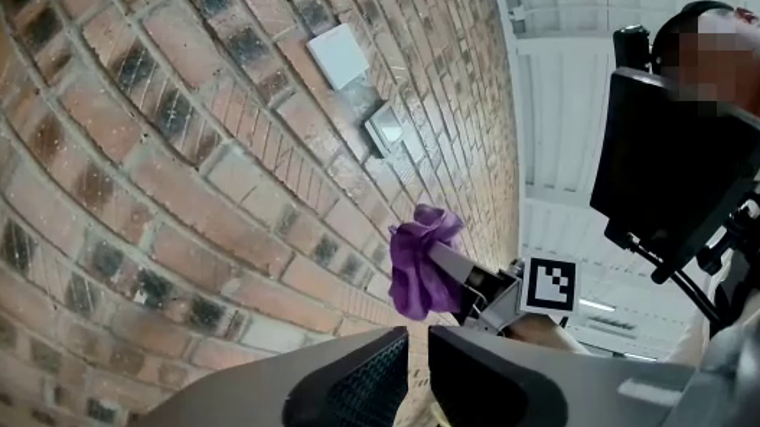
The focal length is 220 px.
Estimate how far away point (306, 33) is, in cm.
25.9
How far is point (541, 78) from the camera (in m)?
1.32
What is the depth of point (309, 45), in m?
0.26
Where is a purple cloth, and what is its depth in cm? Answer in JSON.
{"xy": [418, 290], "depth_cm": 27.4}
